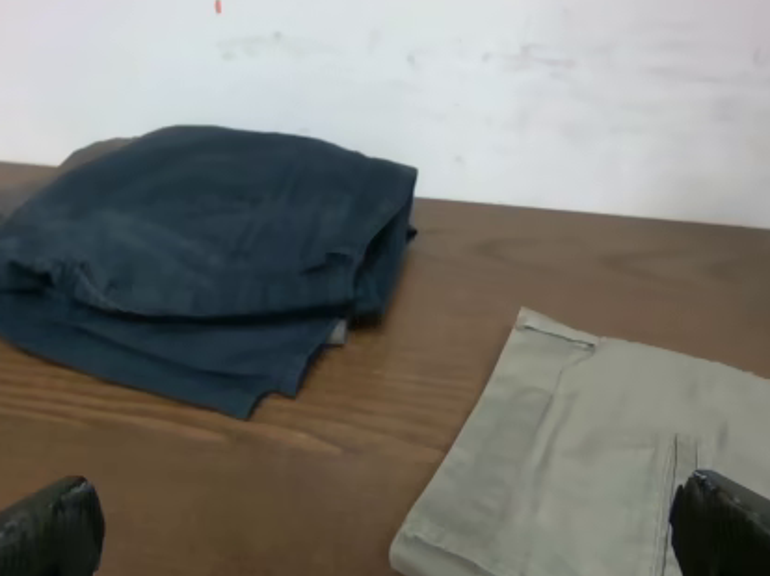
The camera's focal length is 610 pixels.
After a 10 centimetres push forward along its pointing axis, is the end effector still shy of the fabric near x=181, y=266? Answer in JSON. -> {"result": true}
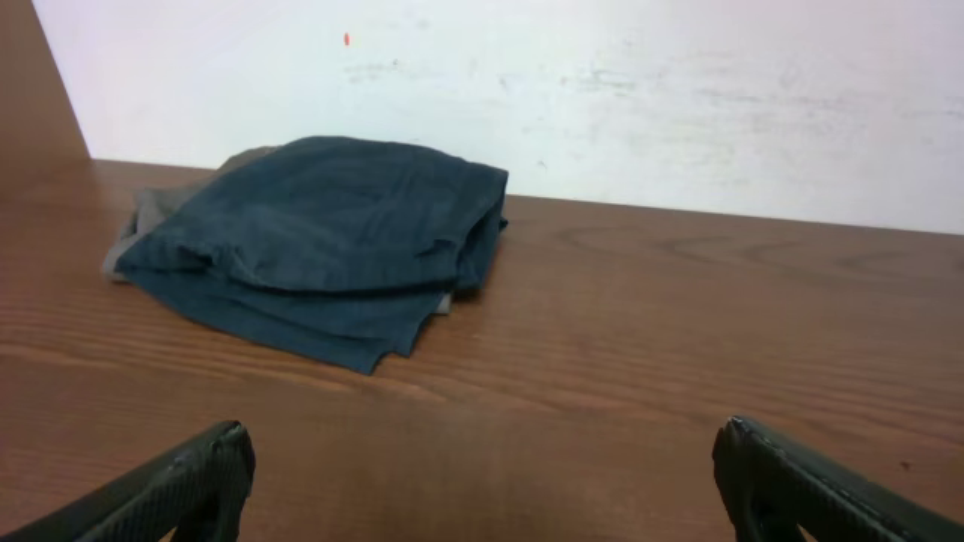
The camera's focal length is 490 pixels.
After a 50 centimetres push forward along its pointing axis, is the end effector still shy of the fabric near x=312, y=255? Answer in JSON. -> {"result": false}
